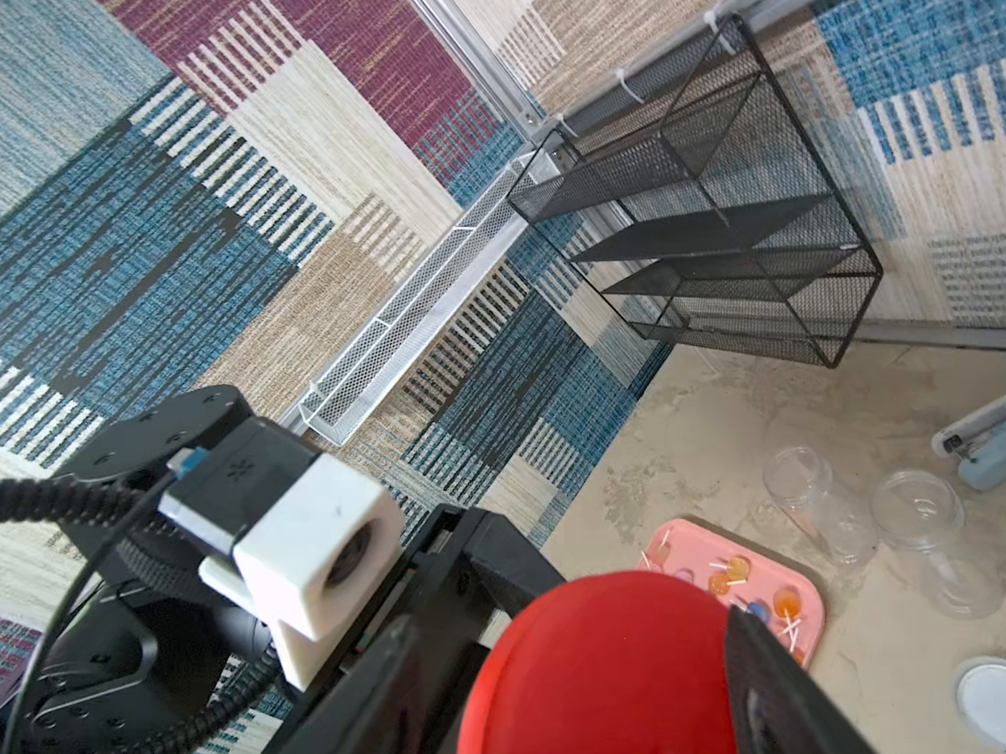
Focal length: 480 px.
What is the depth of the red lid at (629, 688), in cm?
9.1
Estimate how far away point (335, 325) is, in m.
0.65
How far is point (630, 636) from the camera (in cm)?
9.5
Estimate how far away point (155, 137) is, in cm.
53.3
